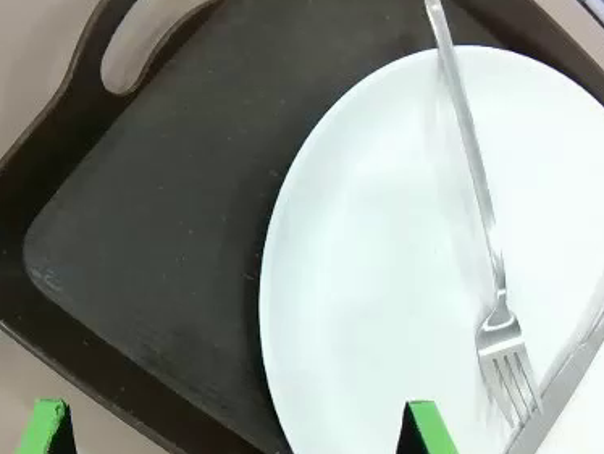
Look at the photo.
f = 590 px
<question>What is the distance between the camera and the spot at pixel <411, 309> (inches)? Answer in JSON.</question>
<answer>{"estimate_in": 10.0}</answer>
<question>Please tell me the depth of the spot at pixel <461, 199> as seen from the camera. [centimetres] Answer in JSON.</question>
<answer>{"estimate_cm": 26.8}</answer>
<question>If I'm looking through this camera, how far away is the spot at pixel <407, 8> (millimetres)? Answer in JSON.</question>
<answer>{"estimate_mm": 292}</answer>
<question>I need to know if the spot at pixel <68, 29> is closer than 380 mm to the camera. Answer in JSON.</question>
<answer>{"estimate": true}</answer>
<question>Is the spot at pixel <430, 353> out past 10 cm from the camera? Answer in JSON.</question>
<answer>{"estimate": true}</answer>
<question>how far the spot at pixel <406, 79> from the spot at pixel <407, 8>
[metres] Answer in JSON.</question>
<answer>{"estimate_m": 0.057}</answer>
